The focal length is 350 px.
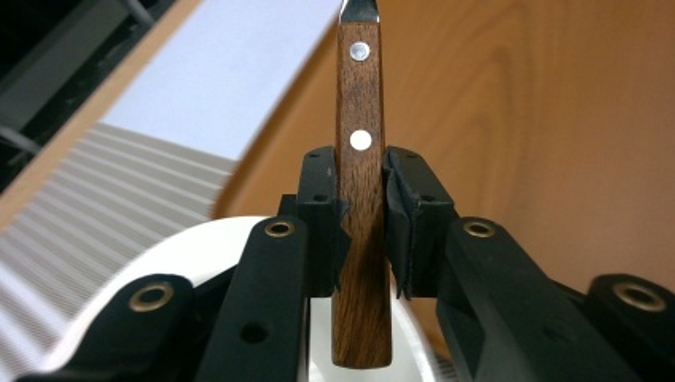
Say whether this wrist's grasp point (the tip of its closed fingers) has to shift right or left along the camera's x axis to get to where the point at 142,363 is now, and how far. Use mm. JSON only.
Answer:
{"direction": "left", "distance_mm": 33}

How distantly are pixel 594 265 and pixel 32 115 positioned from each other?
1886mm

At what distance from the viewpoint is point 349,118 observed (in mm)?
106

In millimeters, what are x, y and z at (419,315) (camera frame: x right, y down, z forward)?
(40, 61, 168)

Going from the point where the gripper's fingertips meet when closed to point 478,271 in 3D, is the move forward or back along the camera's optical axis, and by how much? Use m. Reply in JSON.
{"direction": "back", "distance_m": 0.045}

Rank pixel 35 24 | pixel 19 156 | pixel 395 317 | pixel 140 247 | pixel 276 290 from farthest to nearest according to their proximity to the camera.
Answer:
pixel 35 24, pixel 19 156, pixel 140 247, pixel 395 317, pixel 276 290

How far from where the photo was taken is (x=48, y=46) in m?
1.44

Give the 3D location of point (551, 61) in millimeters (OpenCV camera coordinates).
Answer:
(137, -83, 220)

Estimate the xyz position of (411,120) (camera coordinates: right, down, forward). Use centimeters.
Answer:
(4.9, -4.7, 23.1)

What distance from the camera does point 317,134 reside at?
0.822 ft

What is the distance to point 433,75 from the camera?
0.24 meters

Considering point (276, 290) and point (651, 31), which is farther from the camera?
point (651, 31)

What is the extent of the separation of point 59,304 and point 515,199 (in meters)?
0.31

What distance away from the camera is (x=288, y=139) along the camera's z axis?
257 millimetres

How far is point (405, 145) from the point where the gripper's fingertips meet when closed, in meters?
0.12

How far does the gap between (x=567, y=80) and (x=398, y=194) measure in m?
0.18

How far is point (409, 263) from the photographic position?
0.278 ft

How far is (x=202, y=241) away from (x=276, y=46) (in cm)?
21.7

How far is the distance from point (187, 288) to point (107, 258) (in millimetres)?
245

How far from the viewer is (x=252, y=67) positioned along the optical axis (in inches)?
12.91

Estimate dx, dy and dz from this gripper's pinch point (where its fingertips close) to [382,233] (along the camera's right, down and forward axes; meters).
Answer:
(0.008, 0.017, -0.008)

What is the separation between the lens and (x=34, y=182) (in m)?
0.37

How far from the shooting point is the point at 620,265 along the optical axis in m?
0.15

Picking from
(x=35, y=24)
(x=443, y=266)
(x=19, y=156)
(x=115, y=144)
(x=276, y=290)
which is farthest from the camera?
(x=35, y=24)

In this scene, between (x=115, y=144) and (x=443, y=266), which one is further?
(x=115, y=144)

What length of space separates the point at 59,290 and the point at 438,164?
28.8 centimetres
